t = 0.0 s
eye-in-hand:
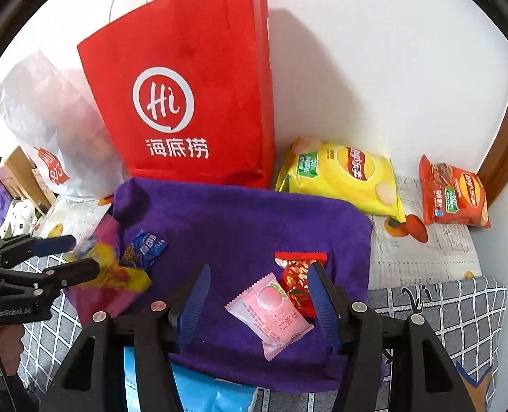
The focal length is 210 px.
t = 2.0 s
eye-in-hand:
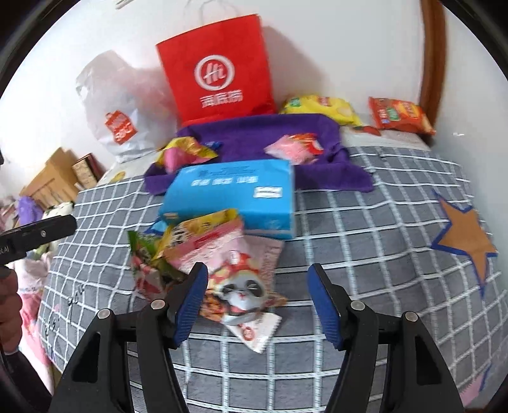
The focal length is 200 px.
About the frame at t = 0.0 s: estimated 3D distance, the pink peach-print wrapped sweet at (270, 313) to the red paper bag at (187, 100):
21.9 centimetres
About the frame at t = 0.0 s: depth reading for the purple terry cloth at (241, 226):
25.8 centimetres
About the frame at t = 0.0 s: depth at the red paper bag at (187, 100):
18.9 centimetres
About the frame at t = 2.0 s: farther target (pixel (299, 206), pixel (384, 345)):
Pixel (299, 206)
